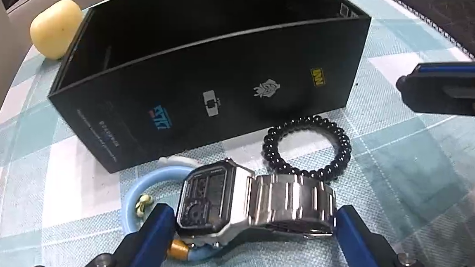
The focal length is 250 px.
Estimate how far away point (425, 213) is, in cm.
12.6
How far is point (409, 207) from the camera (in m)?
0.129
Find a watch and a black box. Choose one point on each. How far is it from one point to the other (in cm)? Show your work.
Watch: at (224, 199), depth ≈ 10.5 cm
Black box: at (169, 67), depth ≈ 10.7 cm
Gap across the image ≈ 6.3 cm
Depth gap = 10.7 - 10.5 = 0.2 cm
Straight-line distance = √(gap across the image² + depth gap²) = √(6.3² + 0.2²) = 6.3 cm
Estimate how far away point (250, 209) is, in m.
0.103
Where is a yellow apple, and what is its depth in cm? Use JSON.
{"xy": [52, 29], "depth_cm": 20.3}
